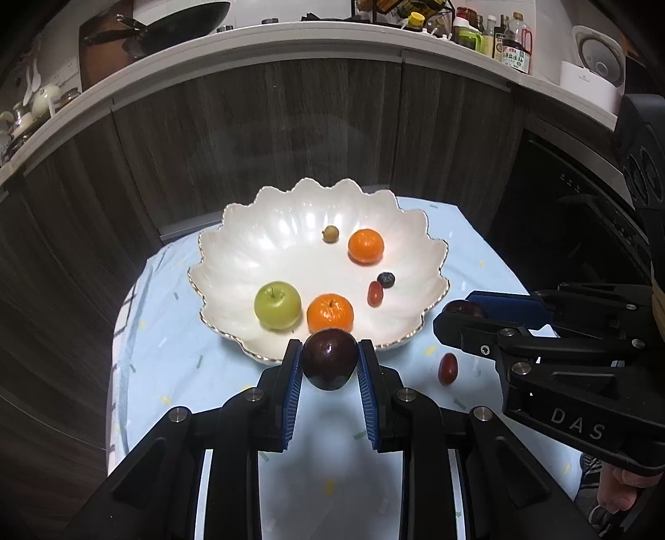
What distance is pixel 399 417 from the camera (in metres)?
0.072

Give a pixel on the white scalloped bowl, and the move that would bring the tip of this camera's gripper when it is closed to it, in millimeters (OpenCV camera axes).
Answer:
(233, 249), offset (-123, -76, 181)

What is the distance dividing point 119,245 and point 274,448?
0.681 meters

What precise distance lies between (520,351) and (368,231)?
0.864ft

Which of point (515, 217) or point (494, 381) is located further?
point (515, 217)

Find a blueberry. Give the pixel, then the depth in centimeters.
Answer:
(385,279), 29.8 centimeters

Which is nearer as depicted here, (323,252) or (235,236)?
(235,236)

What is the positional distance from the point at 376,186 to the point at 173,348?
1.808 feet

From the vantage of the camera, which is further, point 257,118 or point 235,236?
point 257,118

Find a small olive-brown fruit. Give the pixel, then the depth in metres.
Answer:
[331,234], 0.351 metres

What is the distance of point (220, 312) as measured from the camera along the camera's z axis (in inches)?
9.33

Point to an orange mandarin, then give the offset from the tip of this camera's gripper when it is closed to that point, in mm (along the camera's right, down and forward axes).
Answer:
(329, 314), offset (1, -4, 111)

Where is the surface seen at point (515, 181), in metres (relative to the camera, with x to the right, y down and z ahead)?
(0.560, -0.304, 0.575)

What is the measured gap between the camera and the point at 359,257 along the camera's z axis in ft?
1.051

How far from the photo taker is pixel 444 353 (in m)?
0.249

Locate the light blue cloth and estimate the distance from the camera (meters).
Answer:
(175,357), 0.243 meters

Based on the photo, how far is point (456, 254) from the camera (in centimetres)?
35.0

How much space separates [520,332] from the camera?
0.278ft

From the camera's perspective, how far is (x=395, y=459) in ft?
0.593

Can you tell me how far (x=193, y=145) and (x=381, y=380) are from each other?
52.1 centimetres

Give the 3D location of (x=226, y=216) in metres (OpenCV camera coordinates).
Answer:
(-0.136, -0.087, 0.312)

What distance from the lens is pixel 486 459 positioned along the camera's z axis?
4.6 cm

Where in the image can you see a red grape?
[448,368]
